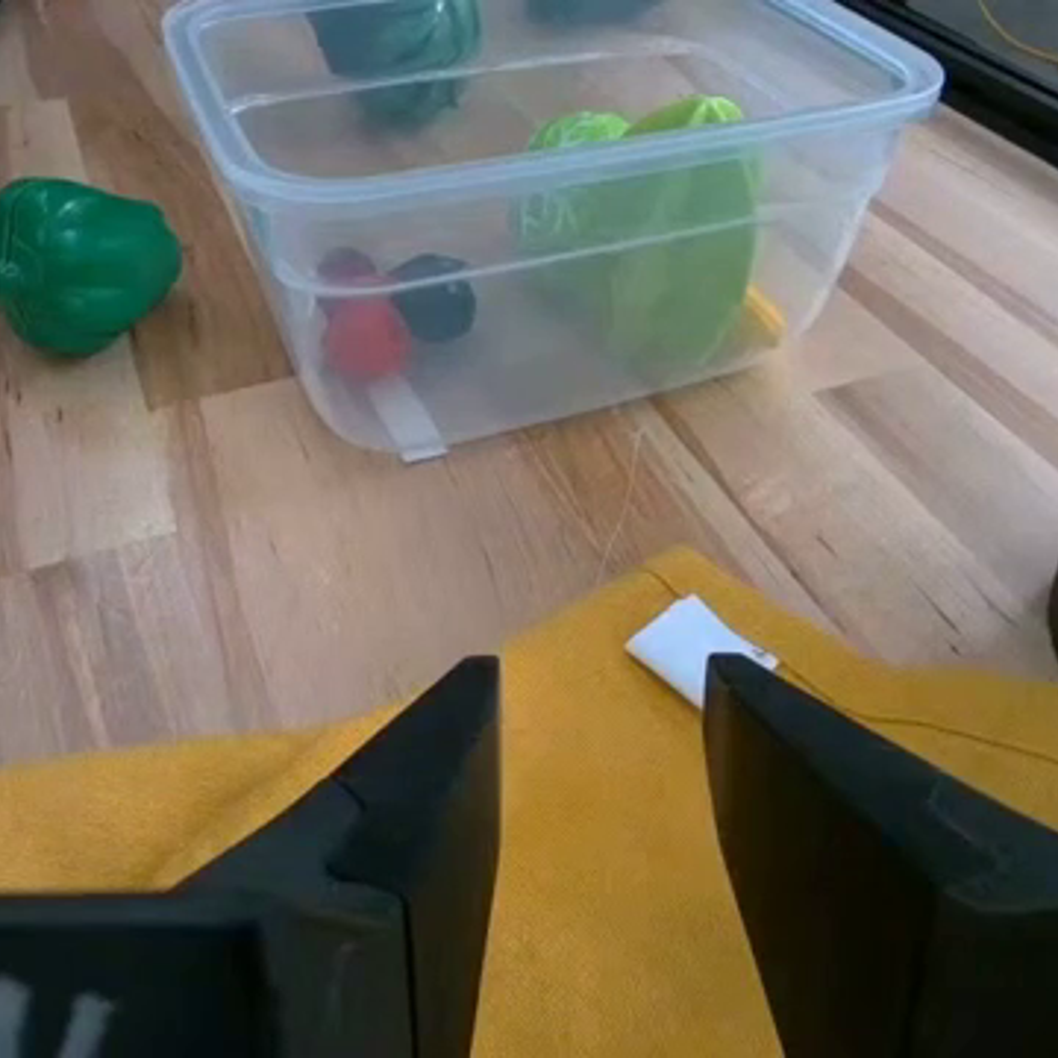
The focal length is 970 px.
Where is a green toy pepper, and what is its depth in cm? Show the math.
Position in the image: (77, 248)
Endpoints: (1, 310), (138, 199)
Size in pixels = sqrt((138 - 1)**2 + (310 - 199)**2) = 176 px
Actual size ~ 4.8 cm
Distance = focal length * actual size / size in pixels = 970 * 4.8 / 176 = 26.5 cm
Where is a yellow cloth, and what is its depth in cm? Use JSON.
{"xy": [618, 965], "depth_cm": 16.1}
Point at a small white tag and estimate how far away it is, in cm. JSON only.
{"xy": [686, 636], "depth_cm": 19.4}
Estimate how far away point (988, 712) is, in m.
0.170
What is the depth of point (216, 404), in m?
0.268
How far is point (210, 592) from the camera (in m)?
0.220
